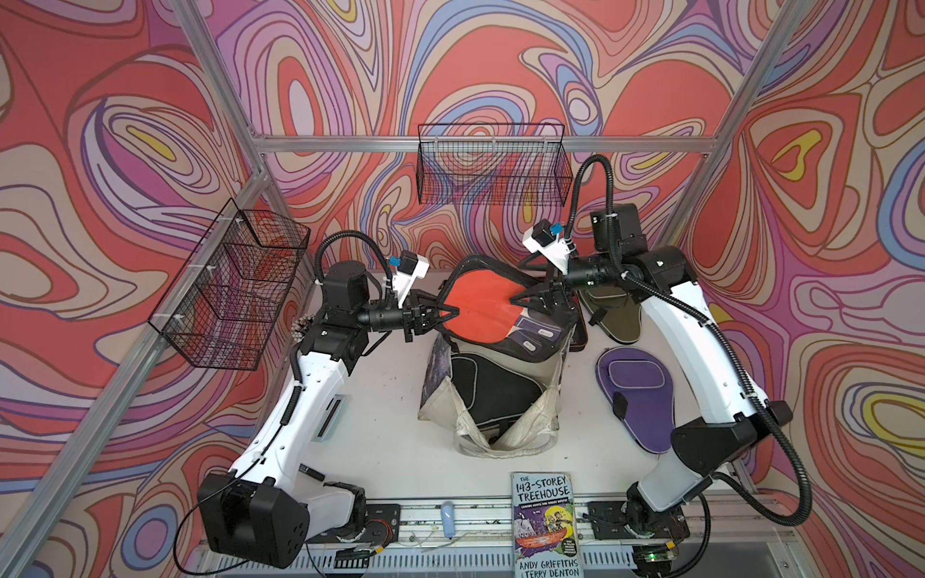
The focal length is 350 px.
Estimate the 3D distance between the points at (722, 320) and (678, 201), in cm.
37.8
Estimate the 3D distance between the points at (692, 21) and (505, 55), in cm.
39.3
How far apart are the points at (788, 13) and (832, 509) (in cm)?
96.0
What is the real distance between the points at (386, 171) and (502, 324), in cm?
59.6
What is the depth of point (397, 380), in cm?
96.7
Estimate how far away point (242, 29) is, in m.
0.732
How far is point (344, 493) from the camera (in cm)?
63.0
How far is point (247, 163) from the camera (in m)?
0.914
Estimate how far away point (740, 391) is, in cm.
43.3
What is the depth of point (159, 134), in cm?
65.1
